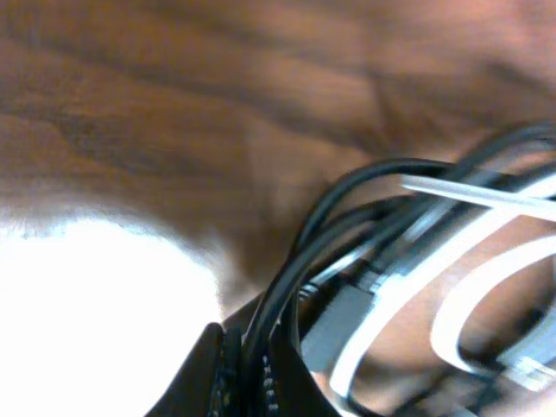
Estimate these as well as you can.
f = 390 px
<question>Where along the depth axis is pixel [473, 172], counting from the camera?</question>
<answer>4.9 inches</answer>
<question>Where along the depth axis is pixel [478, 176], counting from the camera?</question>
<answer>4.9 inches</answer>
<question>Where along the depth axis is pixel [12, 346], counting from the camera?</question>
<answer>4.1 inches</answer>
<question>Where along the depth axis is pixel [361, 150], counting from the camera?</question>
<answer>4.7 inches</answer>
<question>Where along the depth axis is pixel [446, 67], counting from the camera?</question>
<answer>4.6 inches</answer>
